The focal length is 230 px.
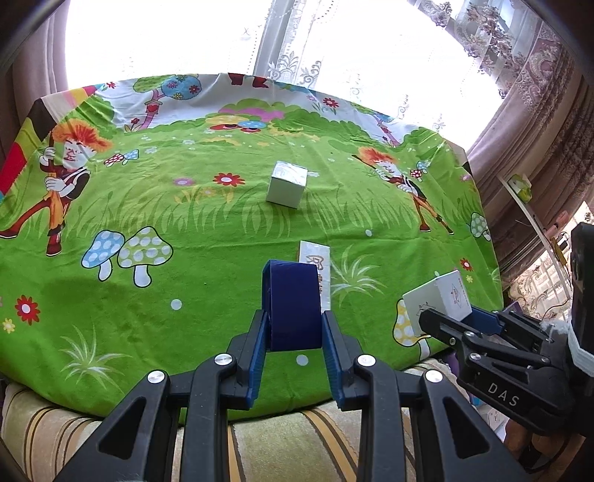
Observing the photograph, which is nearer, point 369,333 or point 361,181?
point 369,333

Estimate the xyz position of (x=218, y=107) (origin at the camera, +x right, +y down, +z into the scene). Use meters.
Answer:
(-0.168, -0.336, 0.416)

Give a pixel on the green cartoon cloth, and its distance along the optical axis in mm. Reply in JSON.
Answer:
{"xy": [208, 237], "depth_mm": 216}

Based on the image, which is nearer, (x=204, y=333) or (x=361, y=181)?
(x=204, y=333)

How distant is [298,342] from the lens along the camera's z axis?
109 millimetres

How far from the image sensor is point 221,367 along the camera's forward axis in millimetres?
72

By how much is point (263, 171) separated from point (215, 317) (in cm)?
21.1

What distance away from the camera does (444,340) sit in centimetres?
12.5

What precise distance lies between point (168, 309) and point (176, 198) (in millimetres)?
135

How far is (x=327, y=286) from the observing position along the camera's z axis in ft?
0.658

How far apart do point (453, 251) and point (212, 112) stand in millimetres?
548

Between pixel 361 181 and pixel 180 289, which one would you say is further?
pixel 361 181

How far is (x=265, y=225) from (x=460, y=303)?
0.204 m

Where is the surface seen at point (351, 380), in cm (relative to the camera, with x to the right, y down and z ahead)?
(2.1, 4.5, 7.2)

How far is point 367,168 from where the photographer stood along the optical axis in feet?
1.308

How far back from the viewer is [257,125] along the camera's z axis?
400 millimetres

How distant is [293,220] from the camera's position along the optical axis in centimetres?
26.0

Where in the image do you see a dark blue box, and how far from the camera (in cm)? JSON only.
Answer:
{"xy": [291, 304], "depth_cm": 11.5}

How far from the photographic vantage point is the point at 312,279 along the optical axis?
124mm
